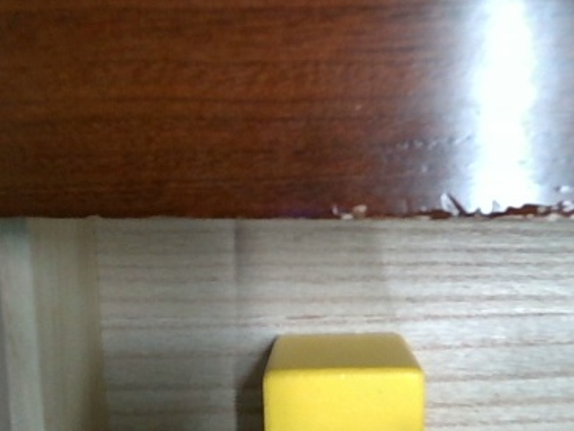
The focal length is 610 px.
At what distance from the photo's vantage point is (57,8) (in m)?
0.14

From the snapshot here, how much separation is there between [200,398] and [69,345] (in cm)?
5.2

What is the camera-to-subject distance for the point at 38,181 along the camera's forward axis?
0.459 ft

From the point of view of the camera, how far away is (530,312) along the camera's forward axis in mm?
220

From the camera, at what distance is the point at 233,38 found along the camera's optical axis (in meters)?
0.14

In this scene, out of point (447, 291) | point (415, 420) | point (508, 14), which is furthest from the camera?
point (447, 291)

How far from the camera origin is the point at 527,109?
0.13 meters

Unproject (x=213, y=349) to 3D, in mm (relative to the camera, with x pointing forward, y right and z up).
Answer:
(226, -27, -50)

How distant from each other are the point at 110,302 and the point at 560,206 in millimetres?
160

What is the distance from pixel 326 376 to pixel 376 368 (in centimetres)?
1.5

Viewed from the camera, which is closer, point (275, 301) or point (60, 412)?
point (60, 412)

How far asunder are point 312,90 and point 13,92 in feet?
0.21

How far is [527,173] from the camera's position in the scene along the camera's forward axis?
133mm

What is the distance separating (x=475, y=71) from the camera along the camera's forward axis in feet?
0.44

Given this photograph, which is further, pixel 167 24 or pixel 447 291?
pixel 447 291

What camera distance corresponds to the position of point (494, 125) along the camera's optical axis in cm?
13.3

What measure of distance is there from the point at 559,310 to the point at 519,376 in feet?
0.10

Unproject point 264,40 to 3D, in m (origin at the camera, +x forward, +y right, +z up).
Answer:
(0.136, -0.004, 0.038)

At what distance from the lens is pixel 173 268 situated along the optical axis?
0.23 meters

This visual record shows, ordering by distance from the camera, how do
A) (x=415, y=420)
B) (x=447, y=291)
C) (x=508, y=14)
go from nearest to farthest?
(x=508, y=14) < (x=415, y=420) < (x=447, y=291)

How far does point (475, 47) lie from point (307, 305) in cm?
12.0

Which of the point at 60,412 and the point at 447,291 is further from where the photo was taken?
the point at 447,291

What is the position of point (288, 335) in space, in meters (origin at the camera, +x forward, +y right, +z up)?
(0.220, 0.001, -0.044)
